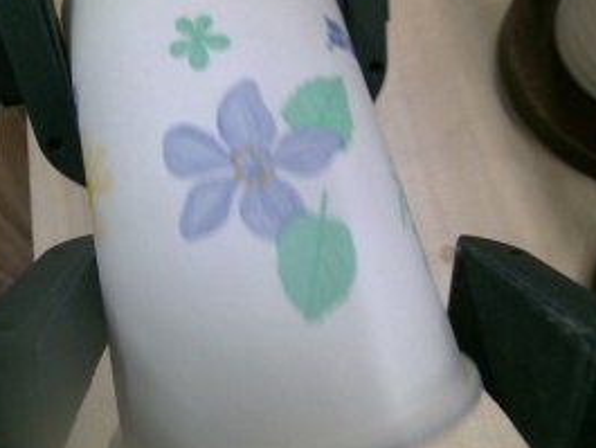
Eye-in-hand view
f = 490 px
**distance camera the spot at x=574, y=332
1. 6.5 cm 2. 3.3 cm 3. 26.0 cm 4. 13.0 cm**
1. 6.5 cm

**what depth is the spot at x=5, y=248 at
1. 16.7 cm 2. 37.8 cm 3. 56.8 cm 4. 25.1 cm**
4. 25.1 cm

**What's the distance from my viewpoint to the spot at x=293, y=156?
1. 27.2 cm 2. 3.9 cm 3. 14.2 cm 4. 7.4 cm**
4. 7.4 cm

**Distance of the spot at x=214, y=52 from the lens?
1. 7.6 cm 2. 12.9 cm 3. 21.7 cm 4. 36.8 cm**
1. 7.6 cm

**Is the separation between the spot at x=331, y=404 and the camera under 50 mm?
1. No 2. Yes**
1. No

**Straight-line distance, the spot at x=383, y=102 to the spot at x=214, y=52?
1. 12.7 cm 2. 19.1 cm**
1. 12.7 cm

